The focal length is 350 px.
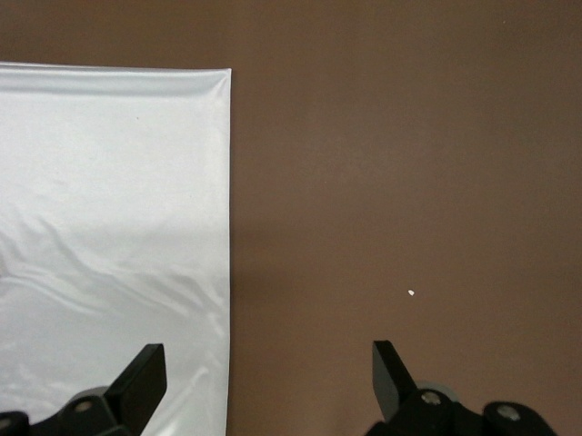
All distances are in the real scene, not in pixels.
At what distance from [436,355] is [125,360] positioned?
525 mm

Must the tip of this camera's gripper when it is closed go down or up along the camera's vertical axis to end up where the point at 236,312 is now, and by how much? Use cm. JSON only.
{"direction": "down", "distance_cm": 9.4}

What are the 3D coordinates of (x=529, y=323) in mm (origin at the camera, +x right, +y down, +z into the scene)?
(399, 176, 587)

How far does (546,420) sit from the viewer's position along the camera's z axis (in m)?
0.601

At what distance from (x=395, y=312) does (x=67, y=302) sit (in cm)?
54.5

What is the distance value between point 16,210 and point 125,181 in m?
0.186

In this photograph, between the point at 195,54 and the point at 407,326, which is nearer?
the point at 195,54

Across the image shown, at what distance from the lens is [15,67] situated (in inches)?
21.61

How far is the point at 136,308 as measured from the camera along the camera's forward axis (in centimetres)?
58.2

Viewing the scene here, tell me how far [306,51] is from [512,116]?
1.138 ft

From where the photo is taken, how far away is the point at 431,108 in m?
0.559

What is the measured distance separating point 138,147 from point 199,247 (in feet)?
0.615

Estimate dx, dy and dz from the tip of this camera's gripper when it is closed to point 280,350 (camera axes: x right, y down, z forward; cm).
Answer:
(-1.0, 16.0, 42.7)

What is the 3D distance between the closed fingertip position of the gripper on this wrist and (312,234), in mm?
415

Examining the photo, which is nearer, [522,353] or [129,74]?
[129,74]

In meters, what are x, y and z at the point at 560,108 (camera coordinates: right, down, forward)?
(0.429, -0.178, 0.559)

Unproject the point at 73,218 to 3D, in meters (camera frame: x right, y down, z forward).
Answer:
(-0.359, -0.002, 0.570)

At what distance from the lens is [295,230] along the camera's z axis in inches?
22.60

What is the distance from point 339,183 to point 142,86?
0.349 m

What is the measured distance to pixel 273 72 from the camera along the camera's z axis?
554 mm

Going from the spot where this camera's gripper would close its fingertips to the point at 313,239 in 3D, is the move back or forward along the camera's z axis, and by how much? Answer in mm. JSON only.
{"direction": "forward", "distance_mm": 412}

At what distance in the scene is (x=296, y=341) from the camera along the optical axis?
0.589 meters

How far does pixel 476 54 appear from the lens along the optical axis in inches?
21.75

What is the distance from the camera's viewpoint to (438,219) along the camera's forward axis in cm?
57.3
